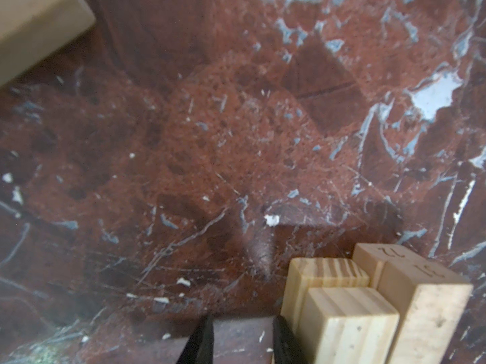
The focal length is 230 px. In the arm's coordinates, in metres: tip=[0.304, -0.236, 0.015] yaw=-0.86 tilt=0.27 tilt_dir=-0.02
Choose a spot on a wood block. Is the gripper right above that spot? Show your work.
Wood block: at (311, 272)
Where the gripper would land: (241, 318)
Offset right in the image ≈ 0.026 m
Offset up in the image ≈ 0.026 m
Image right, in the arm's axes = (cos(yaw), sin(yaw)) = (cos(-0.86), sin(-0.86)) = (0.652, -0.758)
Image up, in the arm's axes = (-sin(yaw), cos(yaw)) = (0.758, 0.652)
Move = offset right × image right + offset up × image up = 0.026 × (0.652, -0.758) + 0.026 × (0.758, 0.652) = (0.037, -0.003) m
Goal = tip + move = (0.304, -0.236) + (0.037, -0.003) = (0.341, -0.239) m
Length of the move = √(0.037² + (-0.003)²) = 0.037 m
Lined up (within 0.02 m)? 0.037 ≥ 0.02, so no
